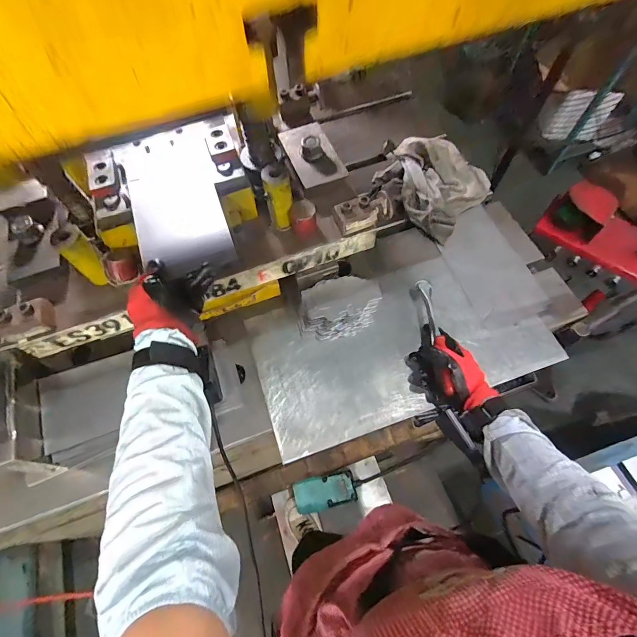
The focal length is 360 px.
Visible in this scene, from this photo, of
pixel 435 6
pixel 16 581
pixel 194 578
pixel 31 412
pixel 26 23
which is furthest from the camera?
pixel 16 581

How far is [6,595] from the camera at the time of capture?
1.084m

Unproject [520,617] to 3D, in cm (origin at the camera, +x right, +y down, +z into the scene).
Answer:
(11.7, 17.4, 21.6)

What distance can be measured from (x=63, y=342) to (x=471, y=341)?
2.174ft

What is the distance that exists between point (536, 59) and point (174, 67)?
91.16 inches

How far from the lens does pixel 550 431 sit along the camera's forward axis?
159.2 cm

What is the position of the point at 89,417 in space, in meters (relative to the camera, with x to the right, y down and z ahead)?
(-0.356, 0.154, 0.561)

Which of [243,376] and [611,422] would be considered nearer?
[243,376]

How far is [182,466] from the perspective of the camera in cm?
31.0

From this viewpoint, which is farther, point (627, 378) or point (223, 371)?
point (627, 378)

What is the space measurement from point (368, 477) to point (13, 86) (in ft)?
4.513

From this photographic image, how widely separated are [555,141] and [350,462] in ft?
6.991

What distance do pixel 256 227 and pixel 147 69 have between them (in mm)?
410

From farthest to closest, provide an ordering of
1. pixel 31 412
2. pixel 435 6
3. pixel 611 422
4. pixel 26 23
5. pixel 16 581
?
pixel 611 422 → pixel 16 581 → pixel 31 412 → pixel 435 6 → pixel 26 23

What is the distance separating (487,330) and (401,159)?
1.292 feet

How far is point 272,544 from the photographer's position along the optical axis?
48.79 inches

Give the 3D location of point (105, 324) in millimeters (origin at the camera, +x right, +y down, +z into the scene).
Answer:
(-328, 9, 553)

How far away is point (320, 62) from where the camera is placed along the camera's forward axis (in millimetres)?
212

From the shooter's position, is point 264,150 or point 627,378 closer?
point 264,150

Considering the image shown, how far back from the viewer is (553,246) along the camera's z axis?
1098 mm

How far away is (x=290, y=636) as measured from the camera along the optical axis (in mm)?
472

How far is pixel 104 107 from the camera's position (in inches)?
7.57

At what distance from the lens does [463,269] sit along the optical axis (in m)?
0.701
